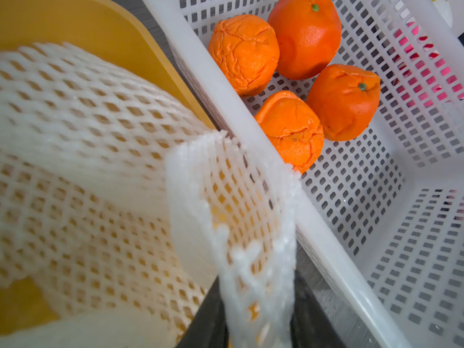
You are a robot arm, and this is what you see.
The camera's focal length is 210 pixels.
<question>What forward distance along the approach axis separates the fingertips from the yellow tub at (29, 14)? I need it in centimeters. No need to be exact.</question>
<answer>About 7cm.</answer>
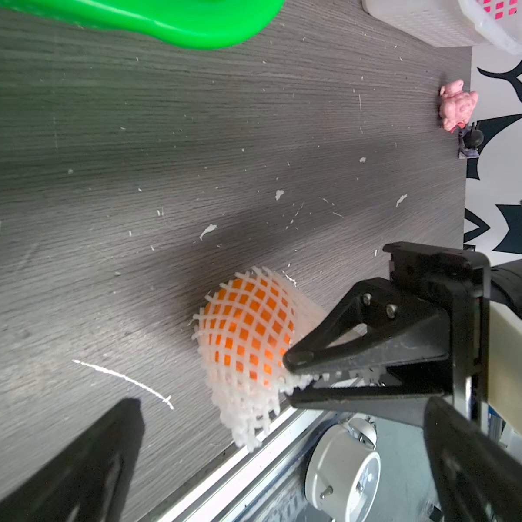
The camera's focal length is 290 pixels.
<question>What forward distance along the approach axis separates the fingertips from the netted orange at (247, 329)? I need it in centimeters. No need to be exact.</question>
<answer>About 7cm.</answer>
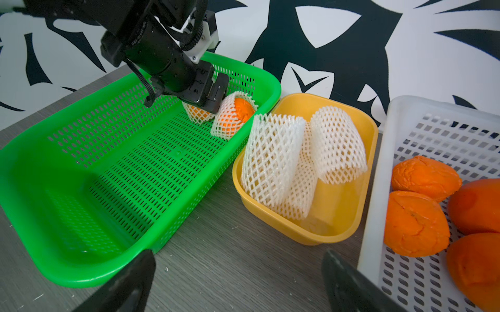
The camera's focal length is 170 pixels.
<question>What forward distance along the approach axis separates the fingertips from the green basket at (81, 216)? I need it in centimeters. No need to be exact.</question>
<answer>About 11cm.</answer>
